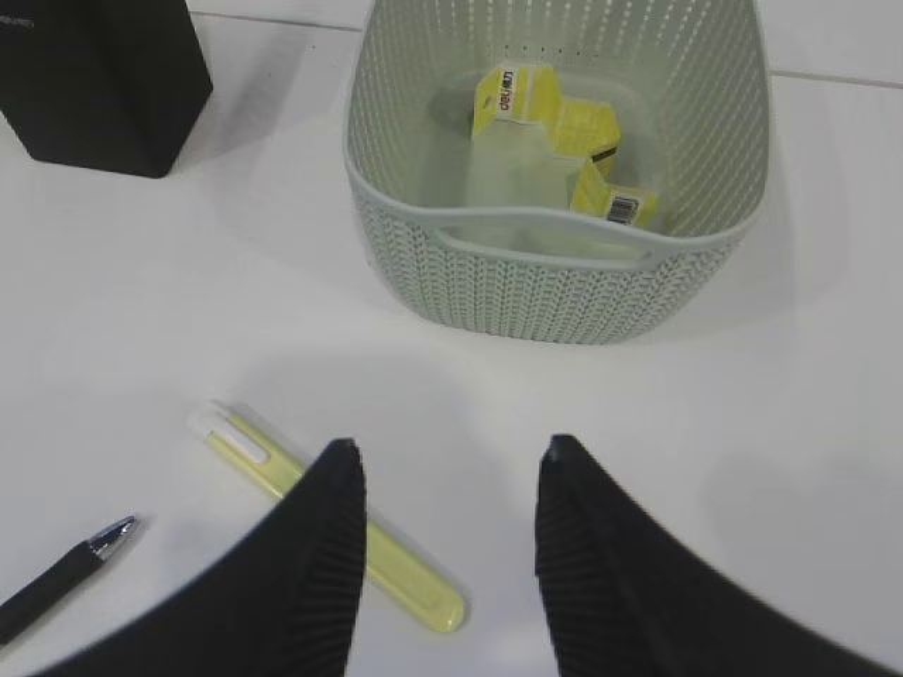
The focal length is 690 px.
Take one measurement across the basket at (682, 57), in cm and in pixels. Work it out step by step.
Actual span ≈ 14.5 cm
Edges: (349, 172), (768, 172)
Span in the image = 768 - 349 = 419 px
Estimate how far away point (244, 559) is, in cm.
7.9
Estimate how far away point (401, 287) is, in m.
0.292
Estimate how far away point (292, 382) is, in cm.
29.4
